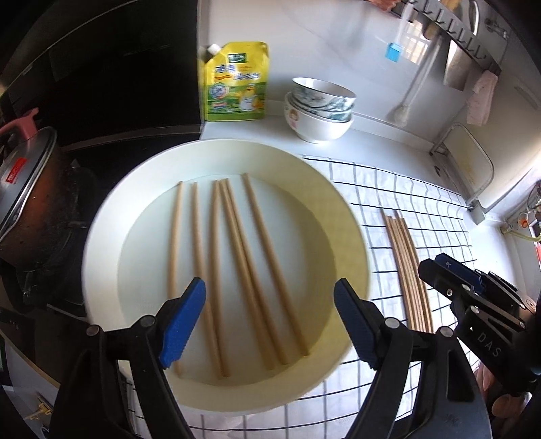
- Find the real distance, not the image one, between the white basin at (101, 236) and point (408, 161). In centimetres, please. Just the number.
= 63.4
- Answer this for the image: point (156, 183) closer to the camera than the white basin at (101, 236)?
= No.
- Identify the one closer to the camera: point (351, 306) or point (374, 286).
= point (351, 306)
- Give the depth of point (367, 99) relative to the camera. In centimetres, please. Just the number.
= 38.5
- Depth estimate for point (440, 204), please. In centimetres, please. Just the number.
= 35.8
- Give me the direct distance from point (351, 306) to point (440, 204). In centimetres, please. Just the number.
= 45.3
- Which one is more distant from the lens: point (408, 161) or point (196, 153)?
= point (408, 161)
